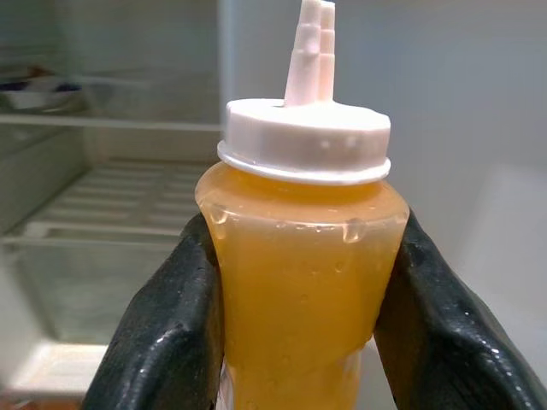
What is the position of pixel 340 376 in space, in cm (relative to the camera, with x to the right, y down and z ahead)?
(1.5, 3.9, 7.6)

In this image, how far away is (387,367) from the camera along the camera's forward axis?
2.93 inches

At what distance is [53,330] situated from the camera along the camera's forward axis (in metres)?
0.580

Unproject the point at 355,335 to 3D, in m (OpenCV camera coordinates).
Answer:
(0.017, 0.028, 0.071)

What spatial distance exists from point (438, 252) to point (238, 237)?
40 mm

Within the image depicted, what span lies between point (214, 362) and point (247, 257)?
0.78 inches

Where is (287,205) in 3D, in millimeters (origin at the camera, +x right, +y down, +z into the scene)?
(3, 1, 62)

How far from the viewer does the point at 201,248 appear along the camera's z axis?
6.5 centimetres

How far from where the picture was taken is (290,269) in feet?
0.200

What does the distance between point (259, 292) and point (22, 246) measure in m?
0.559

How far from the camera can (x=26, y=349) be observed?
540 mm

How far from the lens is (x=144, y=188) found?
578mm

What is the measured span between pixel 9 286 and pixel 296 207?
0.597 meters

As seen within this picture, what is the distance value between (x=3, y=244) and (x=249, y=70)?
0.509 metres

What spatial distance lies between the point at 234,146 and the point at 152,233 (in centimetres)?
44.2

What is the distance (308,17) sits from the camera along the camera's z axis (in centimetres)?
6.1

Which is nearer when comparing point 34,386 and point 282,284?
point 282,284

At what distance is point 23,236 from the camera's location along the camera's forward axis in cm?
48.4

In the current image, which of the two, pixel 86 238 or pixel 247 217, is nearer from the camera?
pixel 247 217

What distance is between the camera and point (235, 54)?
0.148 meters

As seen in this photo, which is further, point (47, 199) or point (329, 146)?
point (47, 199)
